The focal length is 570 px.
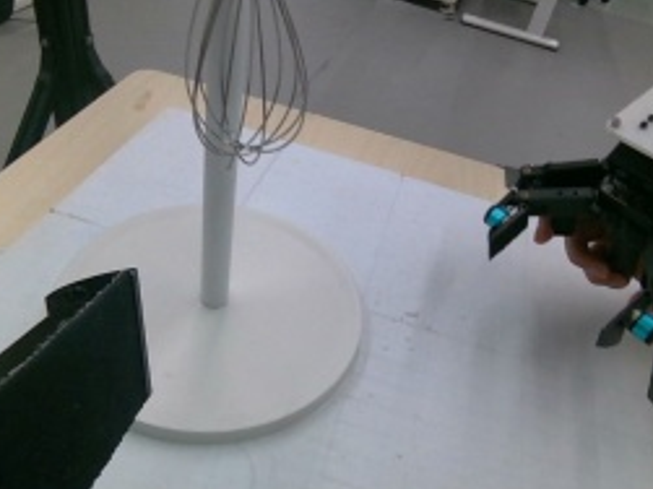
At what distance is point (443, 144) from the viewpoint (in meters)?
1.93

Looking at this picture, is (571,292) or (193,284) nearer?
(193,284)

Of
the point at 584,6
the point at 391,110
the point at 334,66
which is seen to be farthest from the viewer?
the point at 584,6

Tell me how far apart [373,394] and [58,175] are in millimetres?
336

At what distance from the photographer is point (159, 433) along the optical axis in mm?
313

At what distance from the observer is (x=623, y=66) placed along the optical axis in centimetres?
288.4

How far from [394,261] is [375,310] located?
6.0cm

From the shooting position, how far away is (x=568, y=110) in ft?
7.63

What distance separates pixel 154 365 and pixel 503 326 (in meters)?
0.26

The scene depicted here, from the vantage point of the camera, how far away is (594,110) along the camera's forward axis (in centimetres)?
237.7

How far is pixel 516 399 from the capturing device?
1.247 ft

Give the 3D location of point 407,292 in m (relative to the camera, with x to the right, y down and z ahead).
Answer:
(0.064, 0.038, 0.441)

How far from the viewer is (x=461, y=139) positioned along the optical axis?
6.495 feet

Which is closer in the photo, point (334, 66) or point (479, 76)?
point (334, 66)

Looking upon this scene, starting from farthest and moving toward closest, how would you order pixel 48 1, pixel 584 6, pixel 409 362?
pixel 584 6
pixel 48 1
pixel 409 362

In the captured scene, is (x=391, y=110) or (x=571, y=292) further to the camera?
(x=391, y=110)

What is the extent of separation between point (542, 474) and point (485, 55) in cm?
260.2

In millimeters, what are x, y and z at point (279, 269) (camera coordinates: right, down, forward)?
(-35, 19, 426)

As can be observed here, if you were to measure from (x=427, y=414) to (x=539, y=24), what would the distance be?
2982mm

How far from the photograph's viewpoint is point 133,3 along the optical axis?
241.1 centimetres

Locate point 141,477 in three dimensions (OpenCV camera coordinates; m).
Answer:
(-0.099, 0.125, 0.298)

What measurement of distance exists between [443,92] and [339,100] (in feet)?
1.55

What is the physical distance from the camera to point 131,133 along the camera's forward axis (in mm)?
574
